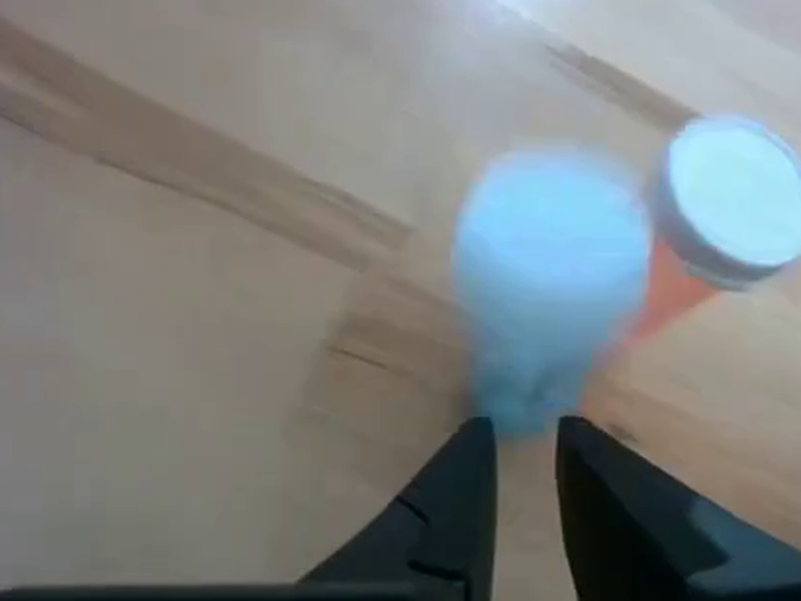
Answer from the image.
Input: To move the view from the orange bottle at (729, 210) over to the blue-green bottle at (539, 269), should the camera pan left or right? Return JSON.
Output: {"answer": "left"}
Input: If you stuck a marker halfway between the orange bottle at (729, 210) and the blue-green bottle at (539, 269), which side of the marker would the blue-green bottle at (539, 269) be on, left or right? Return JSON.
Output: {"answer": "left"}
